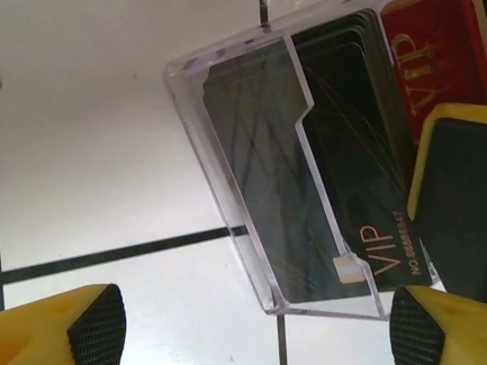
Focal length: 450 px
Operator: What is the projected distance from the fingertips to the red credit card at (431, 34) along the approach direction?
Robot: 79 mm
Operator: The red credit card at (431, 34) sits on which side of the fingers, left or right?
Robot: right
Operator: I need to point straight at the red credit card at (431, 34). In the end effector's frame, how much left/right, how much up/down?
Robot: right 58 mm and up 40 mm
